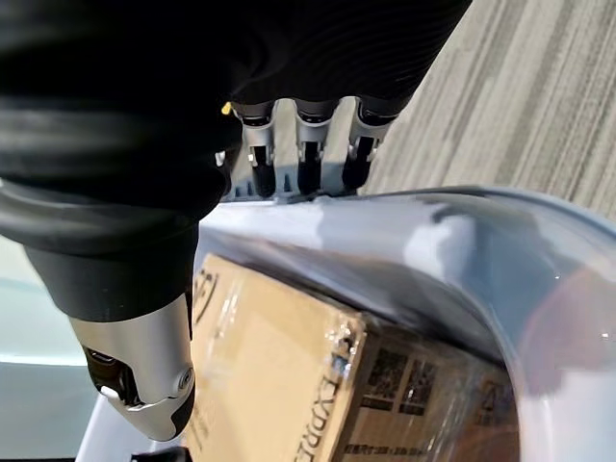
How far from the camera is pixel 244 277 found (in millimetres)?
205

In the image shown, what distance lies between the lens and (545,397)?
0.264 ft

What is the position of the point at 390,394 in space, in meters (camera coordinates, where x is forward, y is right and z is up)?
(0.123, 0.039, -0.059)

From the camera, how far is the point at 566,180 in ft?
1.369

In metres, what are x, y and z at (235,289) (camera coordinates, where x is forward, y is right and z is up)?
(0.212, -0.041, -0.029)

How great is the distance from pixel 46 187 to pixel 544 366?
0.120 meters

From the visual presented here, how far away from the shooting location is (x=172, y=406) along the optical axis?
85 mm

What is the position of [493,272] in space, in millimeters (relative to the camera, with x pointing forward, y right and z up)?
(86, 57, -7)

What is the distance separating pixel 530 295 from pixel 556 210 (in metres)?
0.028

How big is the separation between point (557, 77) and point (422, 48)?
571 millimetres

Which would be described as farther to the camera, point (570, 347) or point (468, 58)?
point (468, 58)

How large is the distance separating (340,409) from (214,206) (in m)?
0.094

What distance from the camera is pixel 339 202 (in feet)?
0.445

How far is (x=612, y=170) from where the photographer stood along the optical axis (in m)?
0.380

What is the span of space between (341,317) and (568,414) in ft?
0.234

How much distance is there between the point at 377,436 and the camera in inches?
4.79

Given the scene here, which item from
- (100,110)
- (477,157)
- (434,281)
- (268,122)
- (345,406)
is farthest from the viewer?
(477,157)

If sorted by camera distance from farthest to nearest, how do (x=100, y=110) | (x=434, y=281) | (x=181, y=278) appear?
(x=434, y=281) > (x=181, y=278) > (x=100, y=110)

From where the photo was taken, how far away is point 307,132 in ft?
0.484

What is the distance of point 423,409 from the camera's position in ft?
0.426

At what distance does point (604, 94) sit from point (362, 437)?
22.28 inches

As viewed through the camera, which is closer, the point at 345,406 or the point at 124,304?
the point at 124,304
